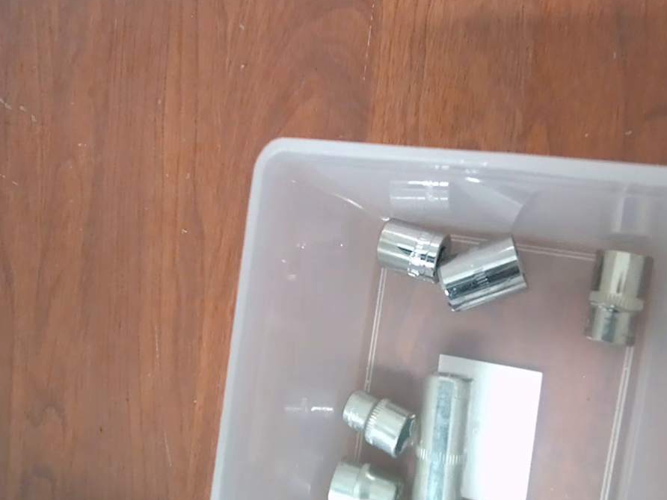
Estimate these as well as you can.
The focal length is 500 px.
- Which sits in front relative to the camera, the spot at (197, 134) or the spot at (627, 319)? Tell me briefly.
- The spot at (627, 319), it seems.
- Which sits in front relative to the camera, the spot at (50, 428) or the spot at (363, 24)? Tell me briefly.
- The spot at (363, 24), it seems.
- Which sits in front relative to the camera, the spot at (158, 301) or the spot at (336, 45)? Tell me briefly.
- The spot at (336, 45), it seems.
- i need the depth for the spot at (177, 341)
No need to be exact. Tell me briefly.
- About 241 millimeters from the camera.
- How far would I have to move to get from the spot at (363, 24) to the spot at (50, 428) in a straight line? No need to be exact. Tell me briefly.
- ~242 millimeters
